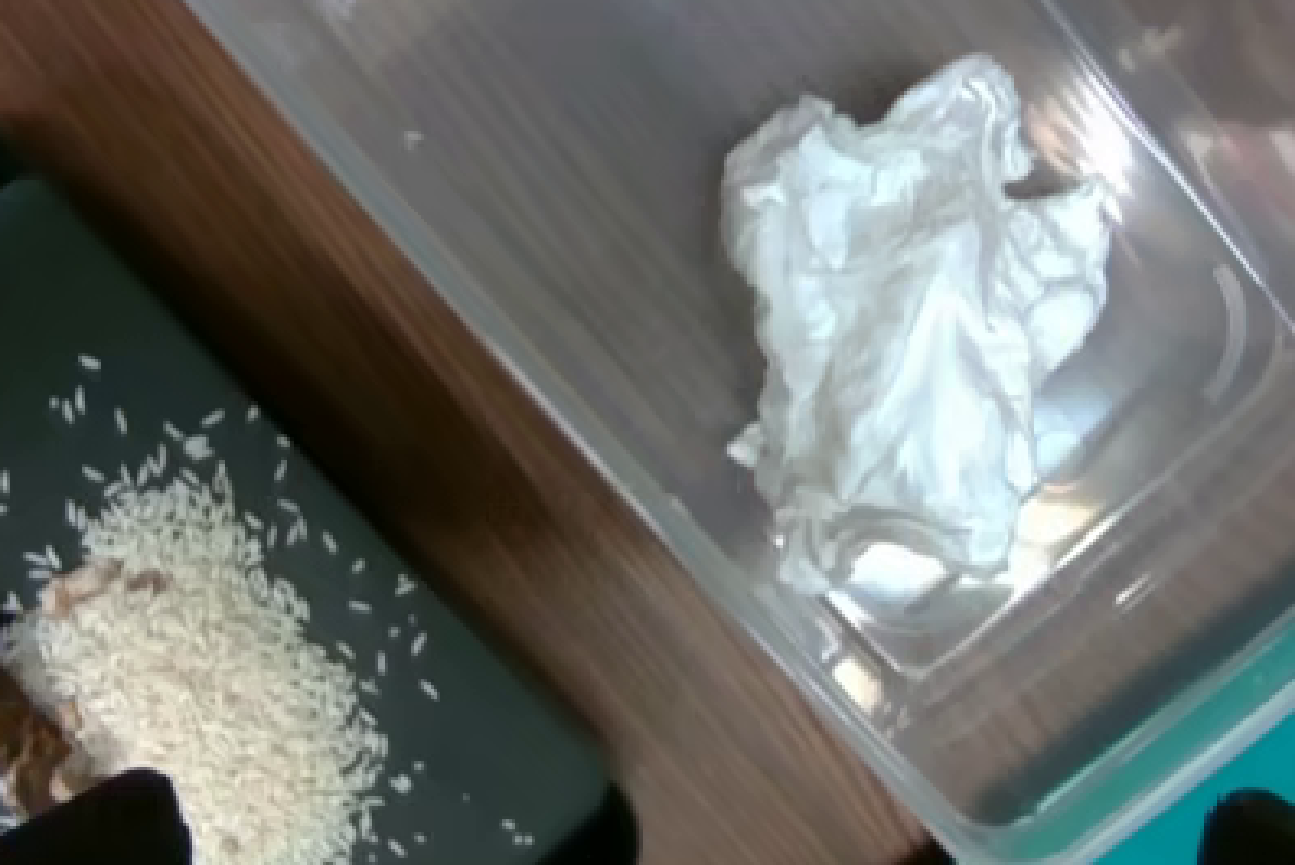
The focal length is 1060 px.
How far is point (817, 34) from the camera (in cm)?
30.2
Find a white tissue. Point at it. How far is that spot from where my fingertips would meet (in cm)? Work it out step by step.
Where the fingertips would meet: pixel (687, 831), depth ≈ 9.5 cm
White tissue: pixel (931, 279), depth ≈ 26.1 cm
Ahead = object depth - fingertip depth = 26.1 - 9.5 = 16.6 cm
Right of the fingertips ≈ 5.8 cm
Down from the fingertips ≈ -7.7 cm
Distance = sqrt(ahead^2 + right^2 + down^2) = sqrt(16.6^2 + 5.8^2 + (-7.7)^2) = 19.2 cm
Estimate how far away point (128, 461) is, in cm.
30.3
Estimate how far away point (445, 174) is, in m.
0.301
